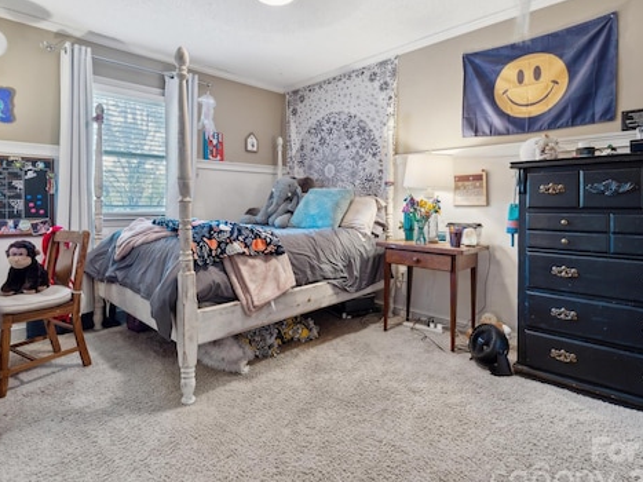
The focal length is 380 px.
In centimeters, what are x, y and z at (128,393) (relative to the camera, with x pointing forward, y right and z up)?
(201, -104, -81)

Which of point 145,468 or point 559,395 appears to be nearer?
point 145,468

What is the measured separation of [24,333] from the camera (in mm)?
2814

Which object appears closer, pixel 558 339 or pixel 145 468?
pixel 145 468

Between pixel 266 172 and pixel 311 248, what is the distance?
2057mm

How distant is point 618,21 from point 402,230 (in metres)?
2.02

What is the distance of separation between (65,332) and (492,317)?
3.28m

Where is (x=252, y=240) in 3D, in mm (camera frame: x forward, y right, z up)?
(2248, -415, 7)

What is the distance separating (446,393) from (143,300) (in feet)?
5.98

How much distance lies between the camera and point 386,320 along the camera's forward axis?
3.13m

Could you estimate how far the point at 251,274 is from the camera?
222 cm

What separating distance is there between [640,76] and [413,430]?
249 cm

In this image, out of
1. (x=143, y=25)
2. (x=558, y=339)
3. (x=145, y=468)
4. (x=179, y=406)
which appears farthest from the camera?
(x=143, y=25)

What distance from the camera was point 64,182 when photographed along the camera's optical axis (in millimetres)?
2874

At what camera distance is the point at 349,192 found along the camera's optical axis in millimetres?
3502

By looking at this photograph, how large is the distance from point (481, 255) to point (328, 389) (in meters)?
1.73

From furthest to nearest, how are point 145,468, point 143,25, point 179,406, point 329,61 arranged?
point 329,61 → point 143,25 → point 179,406 → point 145,468

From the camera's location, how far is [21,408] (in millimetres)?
1799

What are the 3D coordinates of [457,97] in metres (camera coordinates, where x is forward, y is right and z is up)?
(3.20, 1.12, 1.19)

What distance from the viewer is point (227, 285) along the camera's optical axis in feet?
6.93

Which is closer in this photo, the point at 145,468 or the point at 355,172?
the point at 145,468

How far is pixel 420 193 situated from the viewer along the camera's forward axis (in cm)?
348

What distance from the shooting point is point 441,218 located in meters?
3.34
